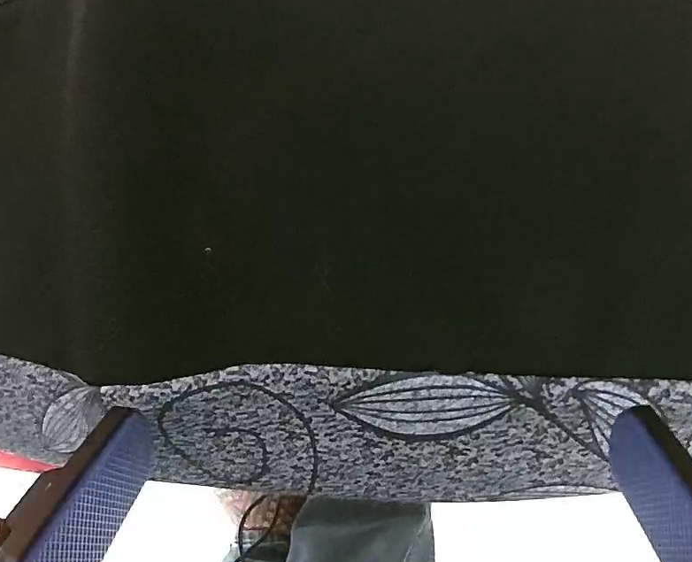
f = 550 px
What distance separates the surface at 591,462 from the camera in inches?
5.3
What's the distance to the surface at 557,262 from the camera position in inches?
4.9
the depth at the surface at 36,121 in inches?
5.9
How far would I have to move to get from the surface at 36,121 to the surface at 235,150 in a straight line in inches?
3.0
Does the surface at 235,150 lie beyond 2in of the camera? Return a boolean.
true
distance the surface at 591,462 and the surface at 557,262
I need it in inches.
2.3
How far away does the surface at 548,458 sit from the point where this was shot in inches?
5.4
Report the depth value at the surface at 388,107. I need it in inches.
5.0
